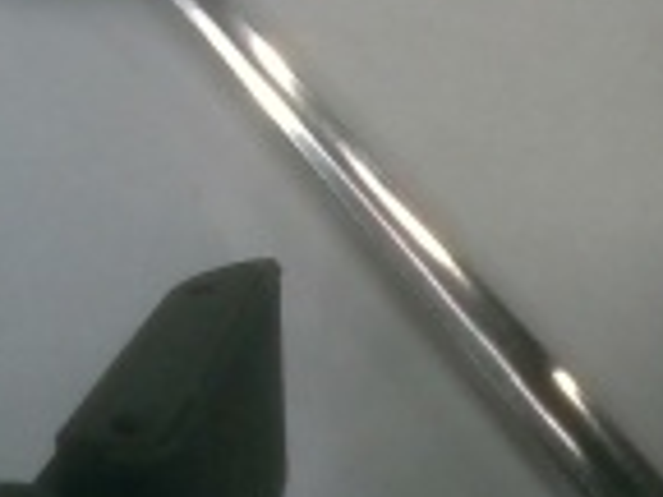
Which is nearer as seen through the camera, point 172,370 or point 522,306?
point 172,370

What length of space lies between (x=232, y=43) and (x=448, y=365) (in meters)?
0.05

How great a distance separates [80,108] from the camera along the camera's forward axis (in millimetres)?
126

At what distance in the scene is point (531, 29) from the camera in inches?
4.86

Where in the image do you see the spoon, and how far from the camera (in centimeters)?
[393, 204], 12.2 centimeters

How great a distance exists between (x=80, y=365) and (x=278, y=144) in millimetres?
35

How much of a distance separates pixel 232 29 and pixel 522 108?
1.46 inches

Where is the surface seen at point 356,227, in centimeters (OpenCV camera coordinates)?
(0.3, -0.2, 12.2)

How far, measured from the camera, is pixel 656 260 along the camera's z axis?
0.12 m

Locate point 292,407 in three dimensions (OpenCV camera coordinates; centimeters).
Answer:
(-0.4, 1.9, 12.0)

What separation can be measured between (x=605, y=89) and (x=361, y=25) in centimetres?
3.1

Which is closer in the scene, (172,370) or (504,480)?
(172,370)

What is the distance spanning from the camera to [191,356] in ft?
0.26

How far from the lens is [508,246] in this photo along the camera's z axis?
121mm

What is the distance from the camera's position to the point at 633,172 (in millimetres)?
121

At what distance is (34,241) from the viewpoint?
12.4 cm

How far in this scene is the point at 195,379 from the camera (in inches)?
3.00
